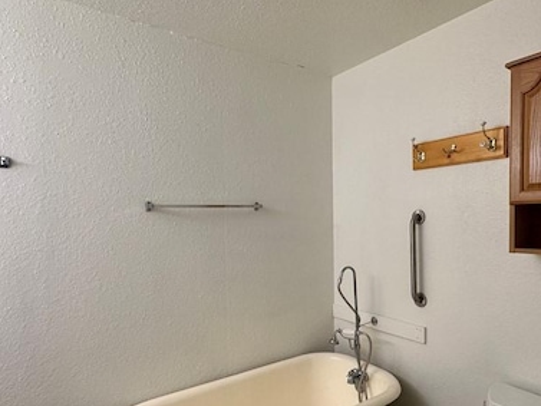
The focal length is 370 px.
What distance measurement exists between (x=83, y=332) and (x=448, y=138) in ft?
6.46

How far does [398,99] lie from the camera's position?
81.1 inches

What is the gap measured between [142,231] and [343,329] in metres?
1.41

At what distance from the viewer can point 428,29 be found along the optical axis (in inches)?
74.6

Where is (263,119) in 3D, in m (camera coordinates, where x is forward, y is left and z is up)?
(2.28, 0.02, 0.49)

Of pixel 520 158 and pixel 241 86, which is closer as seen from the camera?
pixel 520 158

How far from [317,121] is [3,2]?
161 cm

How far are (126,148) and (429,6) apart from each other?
1.57 meters

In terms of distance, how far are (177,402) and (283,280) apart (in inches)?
35.1

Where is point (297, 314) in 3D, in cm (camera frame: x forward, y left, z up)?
(233, -19, -74)

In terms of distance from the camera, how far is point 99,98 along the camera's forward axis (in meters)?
1.87

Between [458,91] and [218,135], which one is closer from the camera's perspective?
[458,91]

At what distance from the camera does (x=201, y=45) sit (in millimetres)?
2118

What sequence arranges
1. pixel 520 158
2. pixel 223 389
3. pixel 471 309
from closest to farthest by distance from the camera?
pixel 520 158 < pixel 471 309 < pixel 223 389

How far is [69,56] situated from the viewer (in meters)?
1.81

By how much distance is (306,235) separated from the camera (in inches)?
94.3

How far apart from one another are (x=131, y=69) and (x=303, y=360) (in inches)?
73.5

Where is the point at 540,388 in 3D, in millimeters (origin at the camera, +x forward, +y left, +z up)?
(1353, -1145, -784)

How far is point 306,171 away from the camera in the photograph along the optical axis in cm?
242

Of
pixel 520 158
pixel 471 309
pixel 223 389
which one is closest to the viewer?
pixel 520 158

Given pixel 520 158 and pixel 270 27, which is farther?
pixel 270 27

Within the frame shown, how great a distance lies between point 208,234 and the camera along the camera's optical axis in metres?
2.08

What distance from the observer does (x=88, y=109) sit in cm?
184
